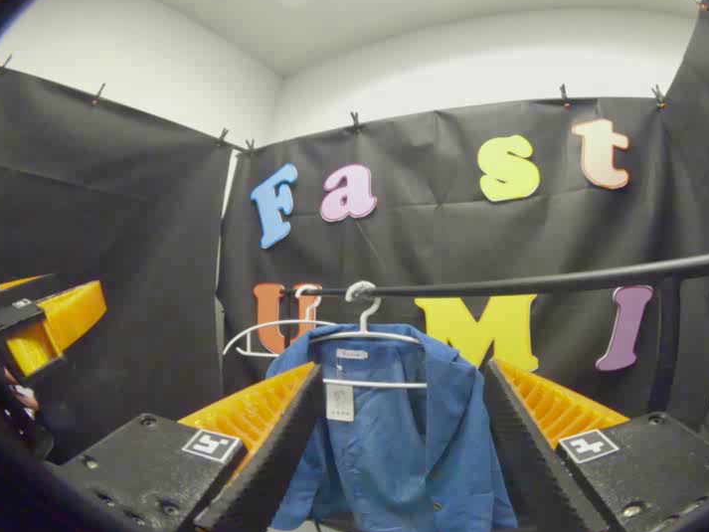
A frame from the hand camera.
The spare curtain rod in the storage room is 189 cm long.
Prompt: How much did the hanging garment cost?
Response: I can't tell what it cost from this photo.

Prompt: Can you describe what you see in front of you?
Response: A blue garment with a tag hangs on a white hanger from a dark rail, with another white hanger beside it. Behind it, black cloth is clipped up along the walls and decorated with colourful letters. My black and orange gripper fingers reach in from the bottom of the view.

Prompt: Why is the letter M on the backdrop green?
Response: It's yellow, not green.

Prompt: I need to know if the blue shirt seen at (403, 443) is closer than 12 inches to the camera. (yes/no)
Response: no

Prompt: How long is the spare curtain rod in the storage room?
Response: The spare curtain rod is 189 cm long.

